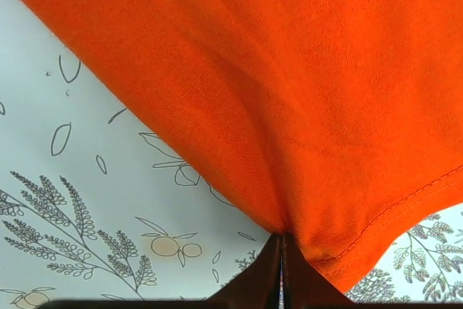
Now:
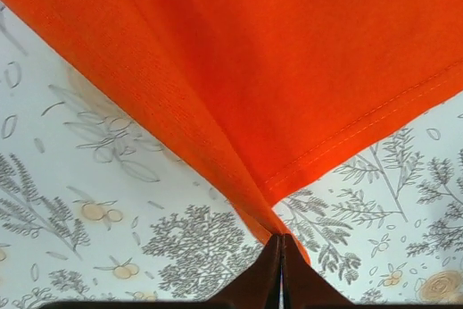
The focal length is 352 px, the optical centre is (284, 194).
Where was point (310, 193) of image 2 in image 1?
[438, 217]
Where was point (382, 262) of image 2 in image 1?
out of view
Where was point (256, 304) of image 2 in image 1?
on the gripper
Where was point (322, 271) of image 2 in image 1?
[423, 301]
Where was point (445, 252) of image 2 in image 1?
out of view
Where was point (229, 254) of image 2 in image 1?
hidden
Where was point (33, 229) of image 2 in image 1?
[86, 269]
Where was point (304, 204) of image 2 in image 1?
[427, 229]
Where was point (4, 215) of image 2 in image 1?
[49, 254]
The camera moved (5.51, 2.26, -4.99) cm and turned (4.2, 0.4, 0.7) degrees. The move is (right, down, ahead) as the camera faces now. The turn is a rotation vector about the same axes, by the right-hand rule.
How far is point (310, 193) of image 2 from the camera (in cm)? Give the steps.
Match in image 1: (438, 217)
Lens distortion: small
Without the rotation = (438, 217) rotated by (-4.2, -0.4, -0.7) degrees = (437, 241)
Shift in x = 437 - 310 = 127 px
Pixels from centre = 437 - 284 = 153 px
Depth = (focal length * move right - pixels from centre * move ahead) / shift = (352 * 5.51 - 153 * (-4.99)) / 127 = (1939.52 - (-763.47)) / 127 = 2702.99 / 127 = 21.3 cm
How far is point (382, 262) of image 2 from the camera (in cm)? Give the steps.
Match in image 1: out of view, so can't triangulate
Depth by eye ≈ 26.1 cm
